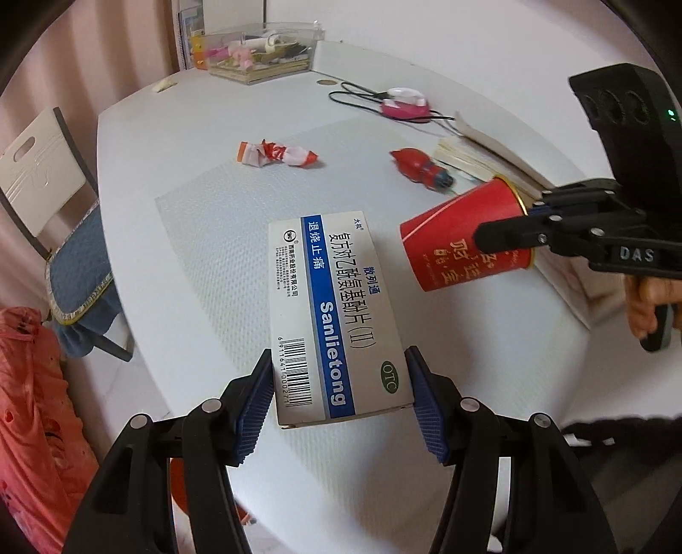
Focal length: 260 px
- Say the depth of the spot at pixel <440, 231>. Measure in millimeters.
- 150 mm
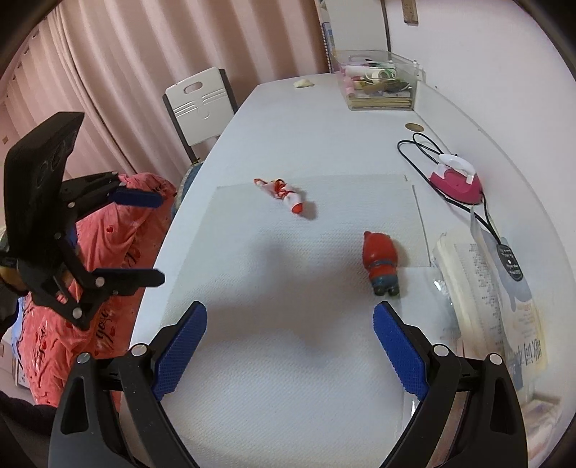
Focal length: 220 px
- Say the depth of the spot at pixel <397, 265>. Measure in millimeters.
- 246 mm
